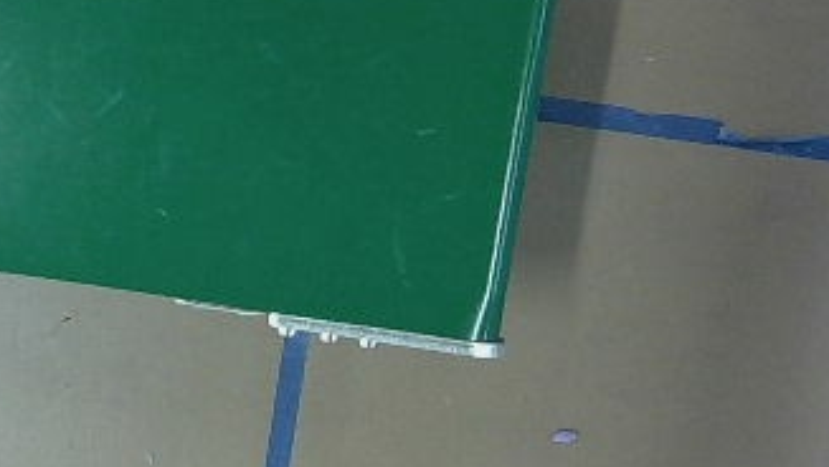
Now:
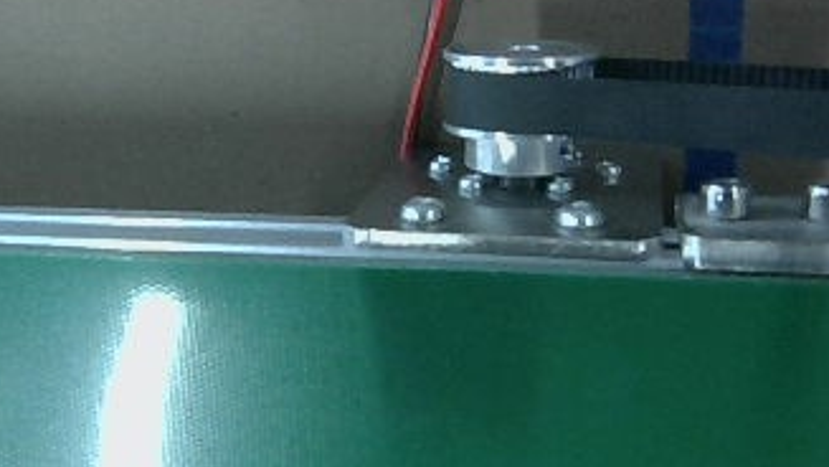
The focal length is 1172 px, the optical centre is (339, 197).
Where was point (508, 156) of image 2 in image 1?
out of view
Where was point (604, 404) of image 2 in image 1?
out of view
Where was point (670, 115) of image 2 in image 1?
out of view
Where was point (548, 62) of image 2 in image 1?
out of view
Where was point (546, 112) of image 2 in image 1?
out of view
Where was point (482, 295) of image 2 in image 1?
out of view
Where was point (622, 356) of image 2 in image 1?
out of view
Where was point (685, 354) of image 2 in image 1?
out of view
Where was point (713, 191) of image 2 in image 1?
out of view
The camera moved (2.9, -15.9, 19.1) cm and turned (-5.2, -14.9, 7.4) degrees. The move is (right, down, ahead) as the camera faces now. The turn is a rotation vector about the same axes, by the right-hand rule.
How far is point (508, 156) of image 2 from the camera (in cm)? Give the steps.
In image 1: out of view, so can't triangulate
Estimated depth ≈ 20.3 cm
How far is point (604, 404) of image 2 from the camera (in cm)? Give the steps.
In image 1: out of view, so can't triangulate
Estimated depth ≈ 18.0 cm
